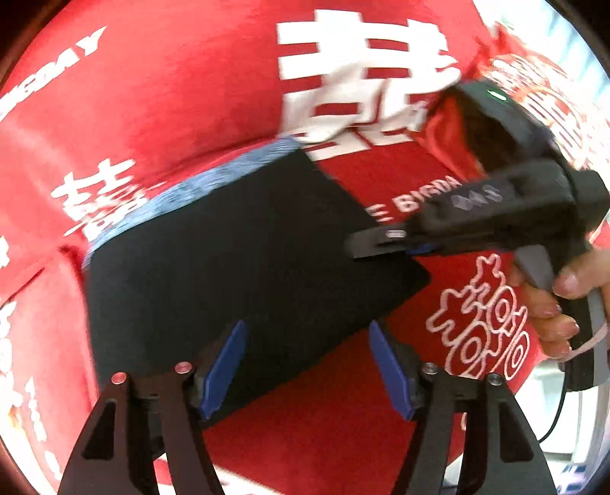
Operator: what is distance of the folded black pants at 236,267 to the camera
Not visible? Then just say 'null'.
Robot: I'd estimate 16.7 centimetres.
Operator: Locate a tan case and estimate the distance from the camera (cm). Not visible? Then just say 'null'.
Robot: null
